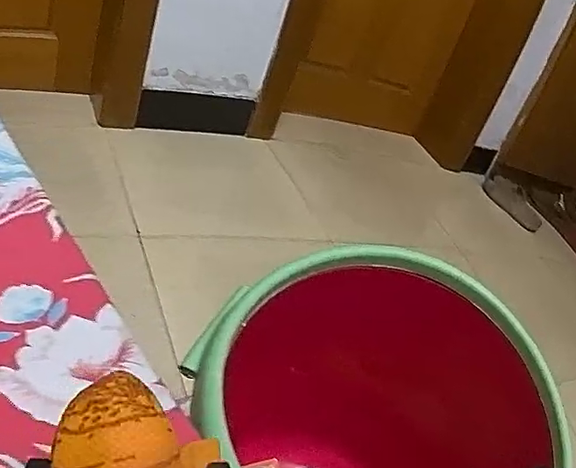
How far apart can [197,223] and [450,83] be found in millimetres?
1329

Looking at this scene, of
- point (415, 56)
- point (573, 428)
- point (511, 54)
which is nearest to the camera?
point (573, 428)

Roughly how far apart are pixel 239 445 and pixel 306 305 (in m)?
0.167

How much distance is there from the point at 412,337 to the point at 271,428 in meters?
0.152

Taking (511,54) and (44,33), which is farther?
(511,54)

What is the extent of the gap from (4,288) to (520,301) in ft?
5.287

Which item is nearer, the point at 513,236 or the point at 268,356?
the point at 268,356

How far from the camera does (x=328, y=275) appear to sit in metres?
0.350

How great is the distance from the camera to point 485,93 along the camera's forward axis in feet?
6.336

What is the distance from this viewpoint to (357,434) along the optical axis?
464 millimetres

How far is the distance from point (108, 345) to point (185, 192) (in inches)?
44.78

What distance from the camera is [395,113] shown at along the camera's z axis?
2115 mm

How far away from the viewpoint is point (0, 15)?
1.304 m

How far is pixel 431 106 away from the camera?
2.139 metres

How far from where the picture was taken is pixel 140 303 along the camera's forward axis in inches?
38.82

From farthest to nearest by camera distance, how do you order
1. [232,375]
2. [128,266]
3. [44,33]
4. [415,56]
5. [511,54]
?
[415,56] > [511,54] > [44,33] > [128,266] > [232,375]

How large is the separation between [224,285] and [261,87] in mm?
713

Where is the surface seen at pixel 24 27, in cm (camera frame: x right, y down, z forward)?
(-70.8, -63.6, 135.6)

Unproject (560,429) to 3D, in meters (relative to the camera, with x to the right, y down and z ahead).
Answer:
(0.186, 0.112, 0.303)

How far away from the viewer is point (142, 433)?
0.101 metres

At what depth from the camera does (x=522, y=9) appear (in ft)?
5.703

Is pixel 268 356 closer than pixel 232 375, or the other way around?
pixel 232 375

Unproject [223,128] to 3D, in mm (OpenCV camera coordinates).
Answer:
(-183, -320, 1601)
